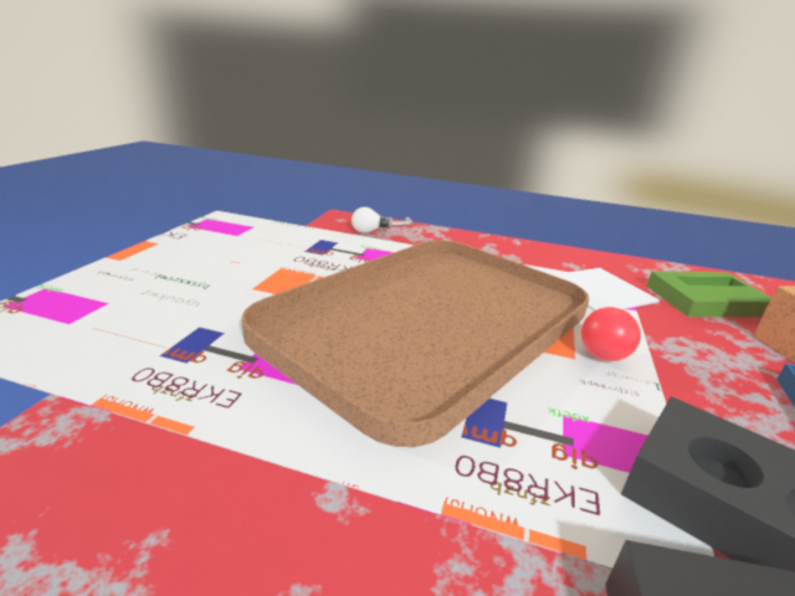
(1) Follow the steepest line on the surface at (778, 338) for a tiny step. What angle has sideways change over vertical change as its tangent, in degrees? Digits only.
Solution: 0
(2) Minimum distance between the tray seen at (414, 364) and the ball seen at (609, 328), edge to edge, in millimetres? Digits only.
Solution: 14
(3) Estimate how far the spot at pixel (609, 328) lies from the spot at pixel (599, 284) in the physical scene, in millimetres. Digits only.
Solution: 151
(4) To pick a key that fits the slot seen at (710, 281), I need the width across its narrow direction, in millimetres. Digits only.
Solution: 20
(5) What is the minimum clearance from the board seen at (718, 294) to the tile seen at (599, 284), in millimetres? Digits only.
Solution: 11
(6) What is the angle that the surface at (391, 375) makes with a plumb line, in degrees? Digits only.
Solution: 90
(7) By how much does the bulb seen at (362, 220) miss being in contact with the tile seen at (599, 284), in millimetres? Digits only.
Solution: 182
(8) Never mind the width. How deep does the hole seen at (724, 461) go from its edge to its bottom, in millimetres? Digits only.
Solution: 13
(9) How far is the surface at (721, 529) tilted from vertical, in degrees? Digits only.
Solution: 0
